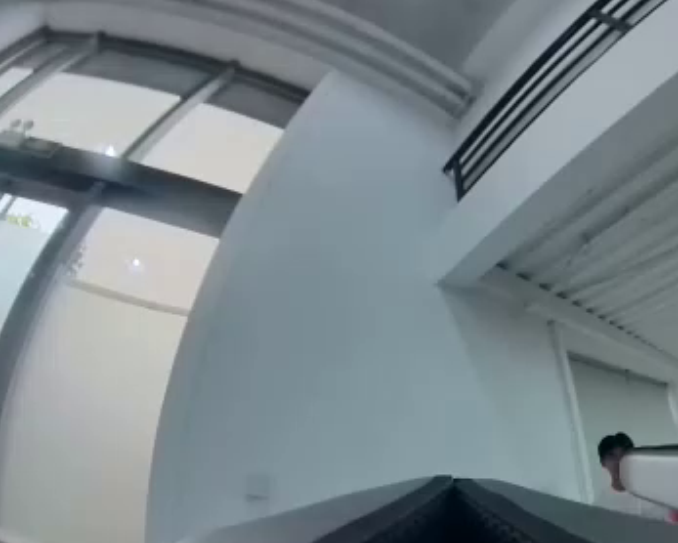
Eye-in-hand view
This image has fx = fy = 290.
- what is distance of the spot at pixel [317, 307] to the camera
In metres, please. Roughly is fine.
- 1.4 meters
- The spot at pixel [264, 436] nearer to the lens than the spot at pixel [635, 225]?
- Yes
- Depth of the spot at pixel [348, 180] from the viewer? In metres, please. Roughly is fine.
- 2.0 meters
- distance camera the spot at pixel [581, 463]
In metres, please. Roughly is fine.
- 1.2 meters
